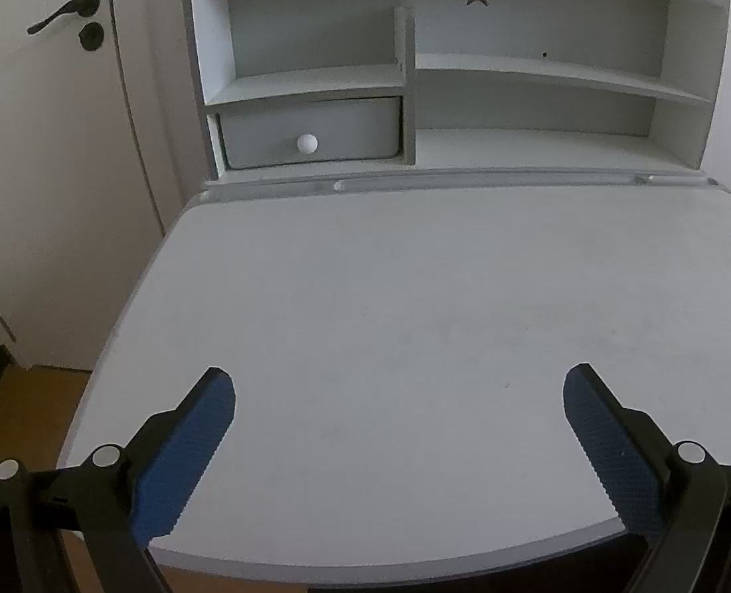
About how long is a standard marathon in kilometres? About 42 kilometres
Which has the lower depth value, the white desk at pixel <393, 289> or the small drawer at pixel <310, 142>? white desk
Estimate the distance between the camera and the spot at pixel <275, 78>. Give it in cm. 50.0
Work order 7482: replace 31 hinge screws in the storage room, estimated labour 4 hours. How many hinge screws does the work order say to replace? The work order says to replace 31 hinge screws.
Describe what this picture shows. Two dark gripper fingers with blue pads reach over an empty white desk with shelves and a drawer at its back, next to a door.
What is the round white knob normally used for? Pulling a drawer open
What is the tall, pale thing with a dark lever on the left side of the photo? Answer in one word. Door
